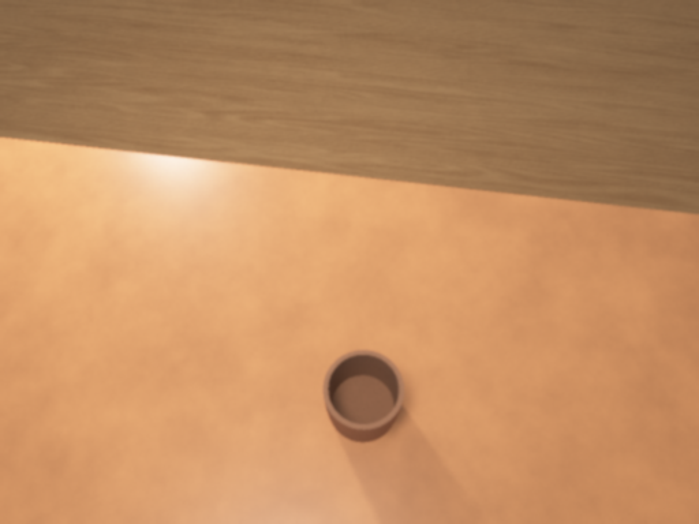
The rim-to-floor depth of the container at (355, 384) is 51 millimeters.
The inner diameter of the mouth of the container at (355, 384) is 57 millimeters.
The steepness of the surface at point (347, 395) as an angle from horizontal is 0°.
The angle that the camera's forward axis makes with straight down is 28°.
